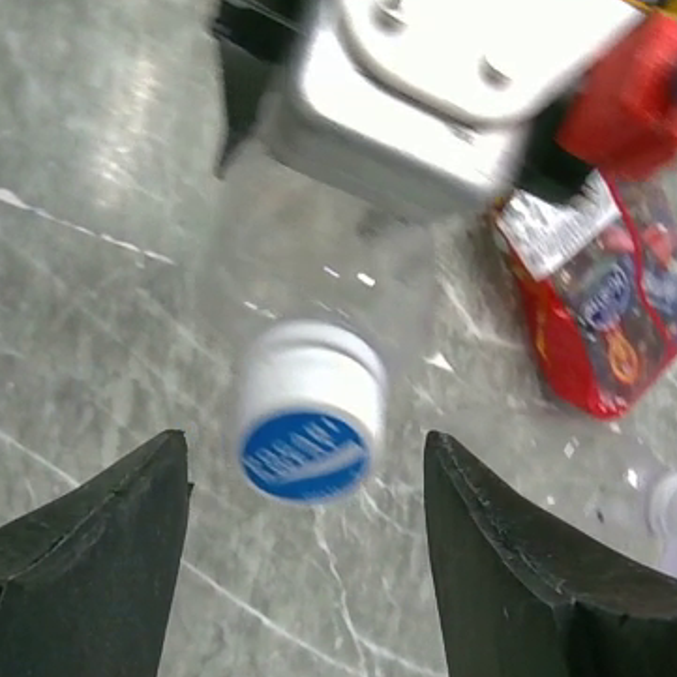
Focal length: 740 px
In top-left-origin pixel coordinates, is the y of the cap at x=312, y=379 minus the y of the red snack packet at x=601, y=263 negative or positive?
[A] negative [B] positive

B

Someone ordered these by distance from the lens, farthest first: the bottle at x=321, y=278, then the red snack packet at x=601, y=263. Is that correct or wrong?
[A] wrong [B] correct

A

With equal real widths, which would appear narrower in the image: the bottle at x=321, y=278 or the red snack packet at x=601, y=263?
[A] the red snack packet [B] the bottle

A

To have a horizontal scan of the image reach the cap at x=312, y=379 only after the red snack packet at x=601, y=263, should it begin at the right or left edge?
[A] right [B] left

A

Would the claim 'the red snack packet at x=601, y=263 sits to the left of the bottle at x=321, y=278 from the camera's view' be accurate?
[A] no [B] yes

A

